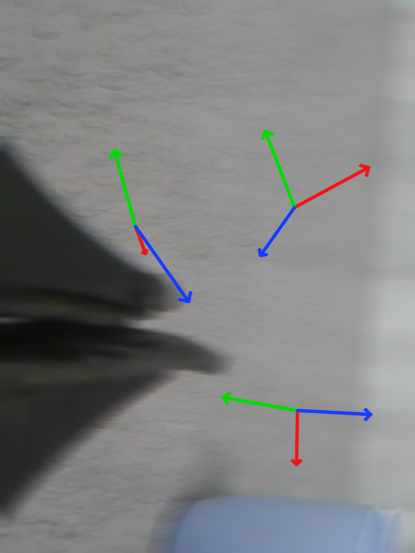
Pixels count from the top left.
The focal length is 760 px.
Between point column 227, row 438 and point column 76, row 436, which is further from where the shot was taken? point column 227, row 438
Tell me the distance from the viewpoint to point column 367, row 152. approx. 704 millimetres
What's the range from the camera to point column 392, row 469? approx. 754 millimetres
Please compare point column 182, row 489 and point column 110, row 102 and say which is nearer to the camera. point column 110, row 102
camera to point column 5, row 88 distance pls approx. 256 millimetres
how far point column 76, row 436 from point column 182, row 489 approx. 313 millimetres
